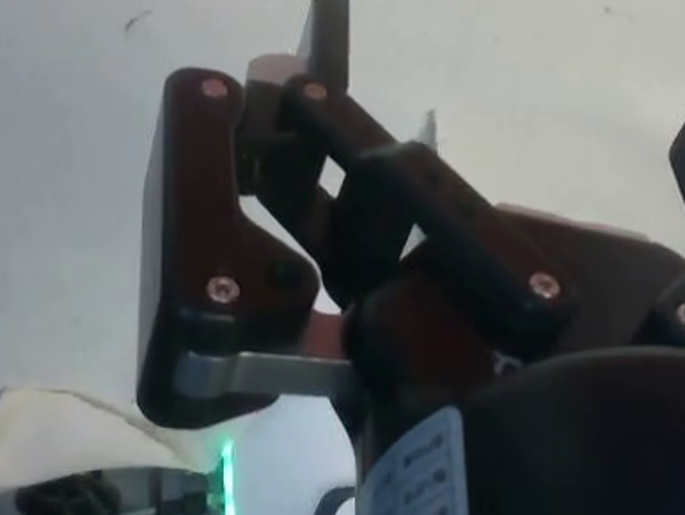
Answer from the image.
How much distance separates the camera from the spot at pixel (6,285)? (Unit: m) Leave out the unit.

0.615

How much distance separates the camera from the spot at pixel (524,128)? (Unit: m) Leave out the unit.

0.567

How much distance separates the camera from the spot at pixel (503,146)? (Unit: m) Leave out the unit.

0.575

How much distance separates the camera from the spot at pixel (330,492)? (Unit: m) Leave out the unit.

0.612

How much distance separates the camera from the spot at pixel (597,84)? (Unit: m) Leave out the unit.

0.551

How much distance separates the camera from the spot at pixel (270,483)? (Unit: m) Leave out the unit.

0.636

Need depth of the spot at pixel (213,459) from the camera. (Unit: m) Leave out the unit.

0.683

